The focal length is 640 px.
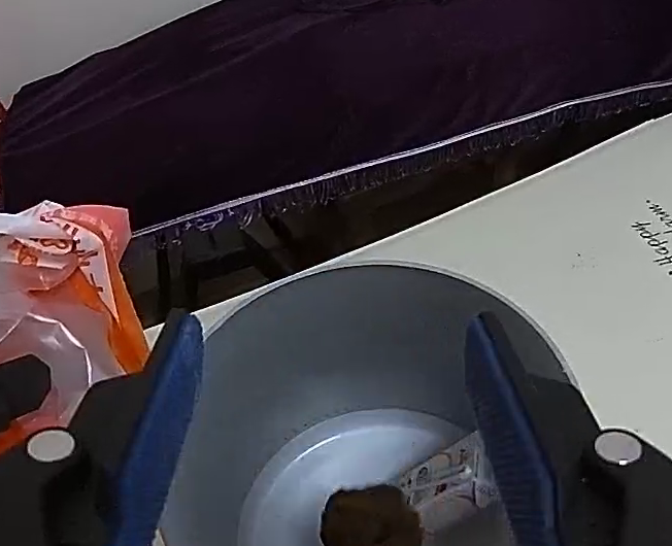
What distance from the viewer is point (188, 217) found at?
2.289 feet

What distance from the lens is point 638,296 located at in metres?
0.63

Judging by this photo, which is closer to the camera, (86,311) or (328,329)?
(86,311)

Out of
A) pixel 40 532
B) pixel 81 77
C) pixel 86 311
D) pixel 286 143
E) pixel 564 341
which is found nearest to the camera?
pixel 40 532

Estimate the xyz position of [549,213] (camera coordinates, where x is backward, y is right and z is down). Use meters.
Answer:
(-0.712, 0.250, -0.064)

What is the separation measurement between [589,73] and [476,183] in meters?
0.21

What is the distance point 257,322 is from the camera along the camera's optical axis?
0.36 metres

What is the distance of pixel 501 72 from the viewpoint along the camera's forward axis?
71.1 centimetres

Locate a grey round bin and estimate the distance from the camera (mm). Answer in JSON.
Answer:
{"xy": [229, 370], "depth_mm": 373}

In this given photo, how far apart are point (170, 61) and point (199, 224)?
0.688 ft

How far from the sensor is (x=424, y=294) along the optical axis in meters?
0.37

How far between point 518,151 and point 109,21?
572mm

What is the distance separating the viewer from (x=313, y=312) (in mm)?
388

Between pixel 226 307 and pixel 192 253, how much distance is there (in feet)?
0.24

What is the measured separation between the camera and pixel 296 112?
68.3 centimetres

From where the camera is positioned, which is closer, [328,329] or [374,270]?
[374,270]

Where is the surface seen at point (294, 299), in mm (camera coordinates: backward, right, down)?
(-367, -24, 15)

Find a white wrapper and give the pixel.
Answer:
(446,475)

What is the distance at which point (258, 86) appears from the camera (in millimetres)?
691
